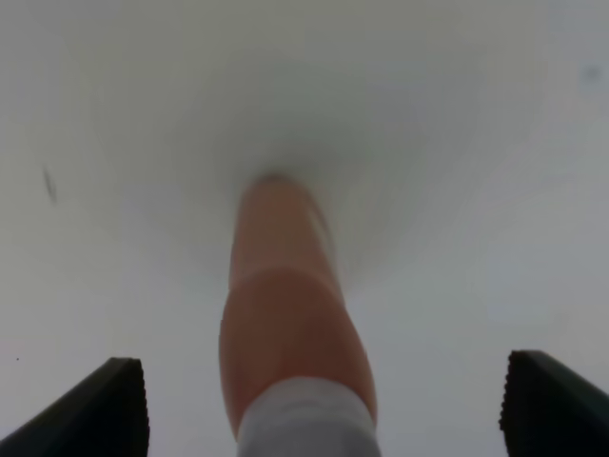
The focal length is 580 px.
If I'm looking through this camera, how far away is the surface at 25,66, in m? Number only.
0.166

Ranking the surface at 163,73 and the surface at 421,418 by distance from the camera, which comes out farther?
surface at 421,418

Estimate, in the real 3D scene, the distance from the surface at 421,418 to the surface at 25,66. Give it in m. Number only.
0.188

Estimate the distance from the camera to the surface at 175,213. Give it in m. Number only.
0.188

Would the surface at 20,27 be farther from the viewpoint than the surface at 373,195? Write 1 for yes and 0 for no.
0

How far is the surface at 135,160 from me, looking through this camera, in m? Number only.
0.180

